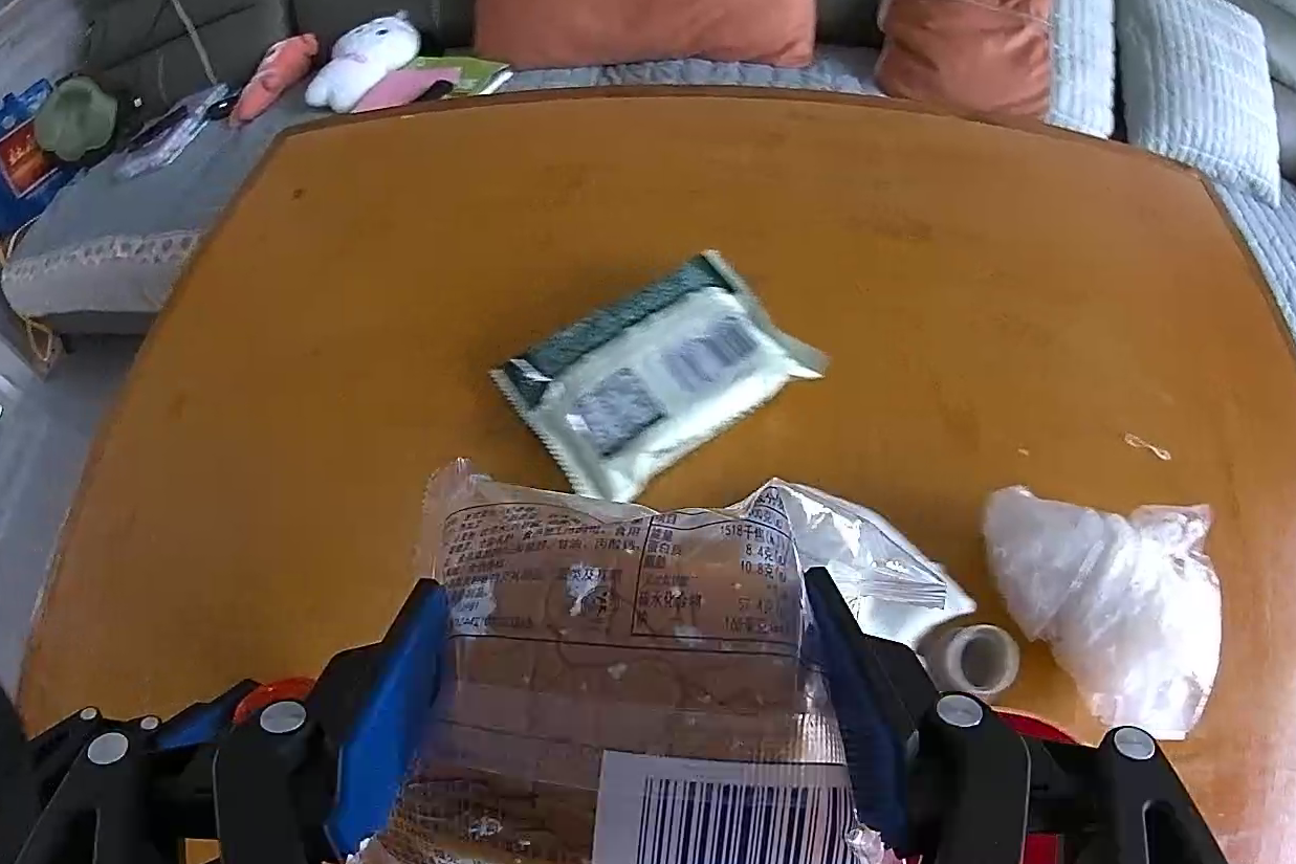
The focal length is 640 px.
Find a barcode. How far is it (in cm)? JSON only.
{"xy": [712, 355], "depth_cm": 24.7}
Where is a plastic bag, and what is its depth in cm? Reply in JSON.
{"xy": [1125, 596], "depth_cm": 16.4}
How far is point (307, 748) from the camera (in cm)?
6.5
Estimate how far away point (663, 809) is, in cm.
8.5
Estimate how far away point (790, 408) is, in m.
0.26
